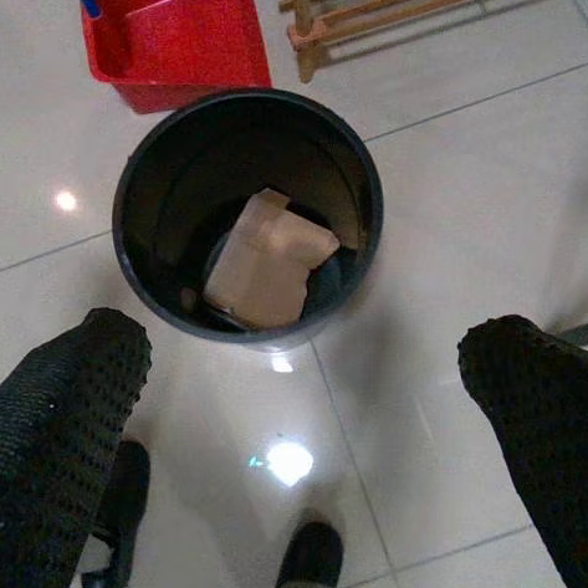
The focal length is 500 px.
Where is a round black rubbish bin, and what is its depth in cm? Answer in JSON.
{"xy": [178, 182], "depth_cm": 55.9}
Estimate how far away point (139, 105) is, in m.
0.735
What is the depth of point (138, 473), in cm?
62.6
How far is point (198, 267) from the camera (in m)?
0.668
